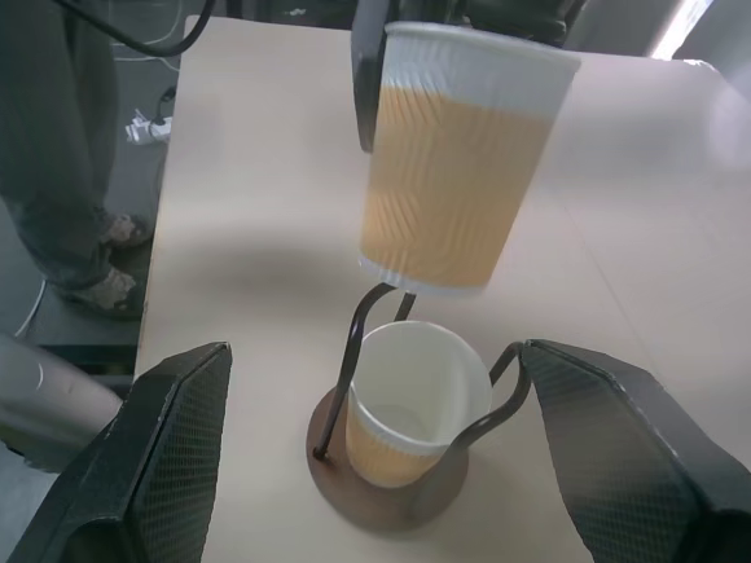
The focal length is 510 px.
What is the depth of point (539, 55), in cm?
14.6
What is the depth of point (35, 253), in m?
1.021
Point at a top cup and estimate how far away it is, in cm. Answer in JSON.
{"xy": [470, 97], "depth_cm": 15.2}
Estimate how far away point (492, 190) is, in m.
0.171
